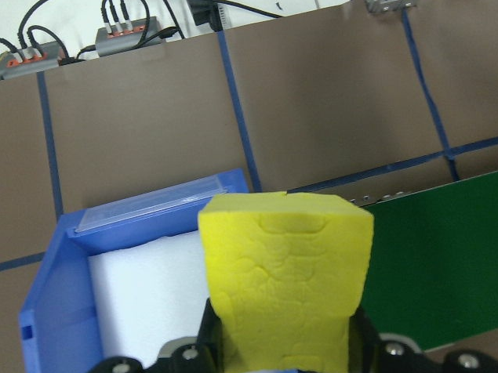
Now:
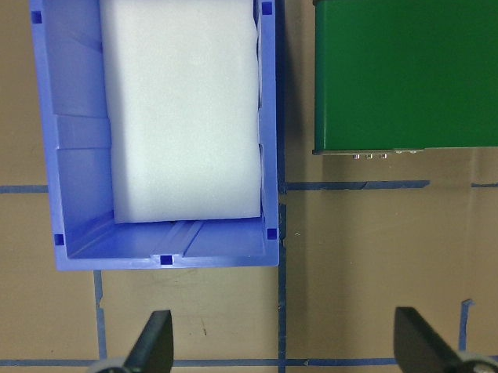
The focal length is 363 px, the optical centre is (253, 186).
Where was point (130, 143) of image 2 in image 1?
out of view
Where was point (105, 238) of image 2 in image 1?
out of view
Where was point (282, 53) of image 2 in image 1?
hidden
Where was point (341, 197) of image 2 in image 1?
out of view
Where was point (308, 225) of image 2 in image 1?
out of view
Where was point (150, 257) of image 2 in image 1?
out of view
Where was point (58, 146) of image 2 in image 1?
out of view
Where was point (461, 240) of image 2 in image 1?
out of view
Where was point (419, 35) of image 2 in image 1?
hidden
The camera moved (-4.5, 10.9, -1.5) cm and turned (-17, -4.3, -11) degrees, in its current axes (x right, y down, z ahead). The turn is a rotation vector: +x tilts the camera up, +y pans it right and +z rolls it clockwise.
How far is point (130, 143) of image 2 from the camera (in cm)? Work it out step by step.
Same point in image 1: out of view, so can't triangulate
Depth ~ 42.1 cm
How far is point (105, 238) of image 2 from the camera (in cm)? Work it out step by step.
Same point in image 1: out of view, so can't triangulate
Depth ~ 39.0 cm
